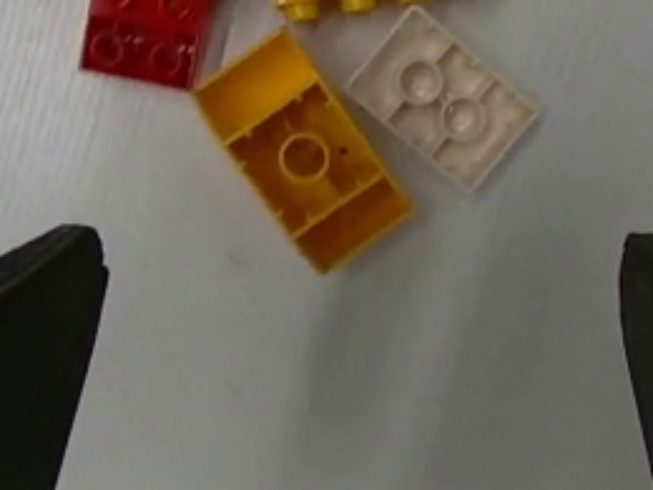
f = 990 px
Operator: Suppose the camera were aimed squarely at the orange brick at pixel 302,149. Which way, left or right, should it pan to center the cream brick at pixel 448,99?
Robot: right
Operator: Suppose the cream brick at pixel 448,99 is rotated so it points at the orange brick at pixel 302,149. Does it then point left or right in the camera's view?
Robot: left
